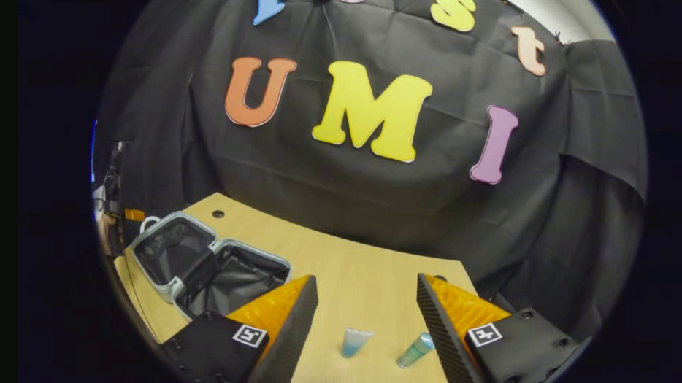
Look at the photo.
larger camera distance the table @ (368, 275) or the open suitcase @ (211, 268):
table
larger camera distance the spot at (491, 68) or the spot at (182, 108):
spot at (182, 108)
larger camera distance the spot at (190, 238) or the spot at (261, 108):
spot at (261, 108)
